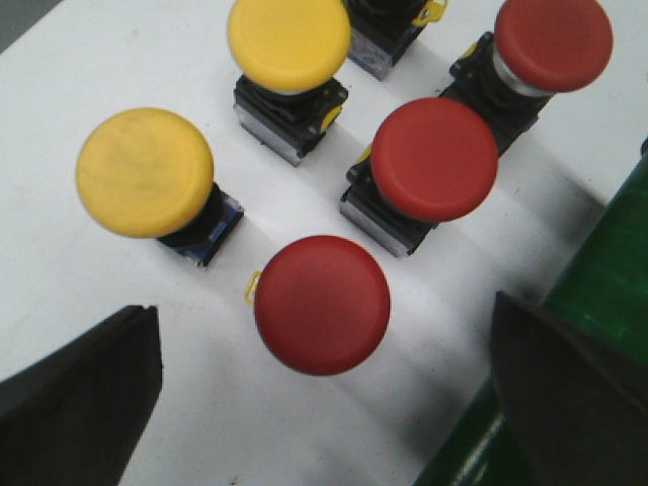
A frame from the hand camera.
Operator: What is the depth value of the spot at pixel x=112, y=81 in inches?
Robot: 8.8 inches
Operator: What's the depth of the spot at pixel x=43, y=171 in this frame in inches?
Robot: 8.4 inches
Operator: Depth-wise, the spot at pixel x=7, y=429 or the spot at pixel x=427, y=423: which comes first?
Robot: the spot at pixel x=7, y=429
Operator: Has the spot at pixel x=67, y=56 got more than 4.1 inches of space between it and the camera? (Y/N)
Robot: Y
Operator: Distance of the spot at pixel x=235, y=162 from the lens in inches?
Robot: 8.7 inches
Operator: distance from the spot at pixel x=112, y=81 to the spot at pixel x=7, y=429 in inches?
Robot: 7.7 inches
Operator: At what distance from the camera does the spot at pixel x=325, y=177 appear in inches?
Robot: 8.8 inches
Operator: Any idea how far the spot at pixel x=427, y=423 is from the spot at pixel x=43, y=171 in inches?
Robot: 7.6 inches
